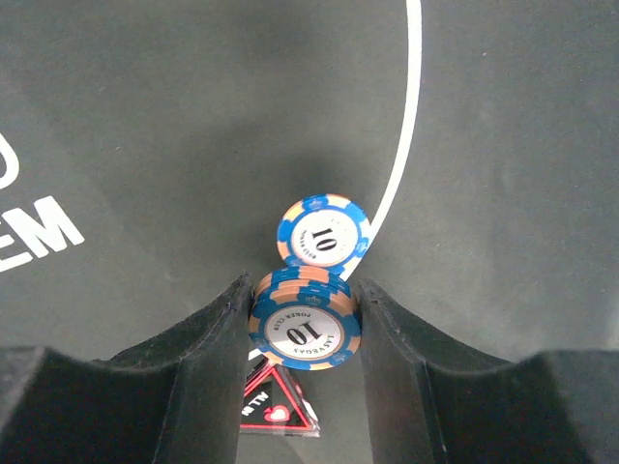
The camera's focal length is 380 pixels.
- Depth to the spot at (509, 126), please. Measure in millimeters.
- approx. 149 millimeters
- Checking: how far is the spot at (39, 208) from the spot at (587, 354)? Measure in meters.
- approx. 0.176 meters
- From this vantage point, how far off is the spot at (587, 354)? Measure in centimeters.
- approx. 3.4 centimeters
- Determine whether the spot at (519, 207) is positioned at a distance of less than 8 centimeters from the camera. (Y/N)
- N
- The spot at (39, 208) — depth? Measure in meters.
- approx. 0.148 meters
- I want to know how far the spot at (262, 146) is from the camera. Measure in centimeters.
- approx. 14.4 centimeters
